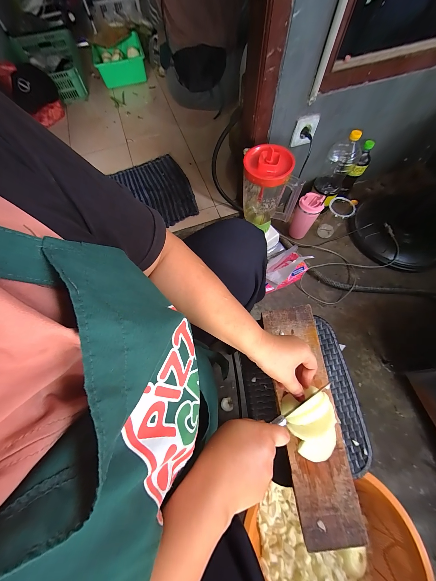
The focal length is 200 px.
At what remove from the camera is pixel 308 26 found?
0.473 metres

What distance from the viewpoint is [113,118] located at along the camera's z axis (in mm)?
1153

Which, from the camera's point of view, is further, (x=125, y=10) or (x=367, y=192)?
(x=125, y=10)

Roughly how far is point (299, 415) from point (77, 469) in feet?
1.014

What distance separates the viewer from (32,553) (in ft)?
0.271

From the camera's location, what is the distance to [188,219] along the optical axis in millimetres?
872

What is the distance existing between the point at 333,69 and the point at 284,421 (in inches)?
32.69

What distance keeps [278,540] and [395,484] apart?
0.346 metres

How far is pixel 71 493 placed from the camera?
0.345 feet

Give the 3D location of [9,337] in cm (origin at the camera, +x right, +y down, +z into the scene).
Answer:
(-10.0, 2.3, 9.8)

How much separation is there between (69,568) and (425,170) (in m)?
1.556

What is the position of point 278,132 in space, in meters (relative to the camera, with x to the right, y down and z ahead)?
(0.189, -0.495, 0.641)

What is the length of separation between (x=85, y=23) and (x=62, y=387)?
2.289 metres

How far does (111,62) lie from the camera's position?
46.83 inches

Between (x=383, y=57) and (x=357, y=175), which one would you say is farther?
(x=357, y=175)

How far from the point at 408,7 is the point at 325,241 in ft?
1.969

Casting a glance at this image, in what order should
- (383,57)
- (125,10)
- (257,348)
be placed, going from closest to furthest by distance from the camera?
(257,348), (383,57), (125,10)

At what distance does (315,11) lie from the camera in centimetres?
45.9

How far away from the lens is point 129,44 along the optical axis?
49.64 inches

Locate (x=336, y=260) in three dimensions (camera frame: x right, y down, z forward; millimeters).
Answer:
(471, -117, 810)

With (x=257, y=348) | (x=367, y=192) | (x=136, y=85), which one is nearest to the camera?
(x=257, y=348)

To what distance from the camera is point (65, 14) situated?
4.490 ft

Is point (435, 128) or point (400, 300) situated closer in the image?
point (400, 300)
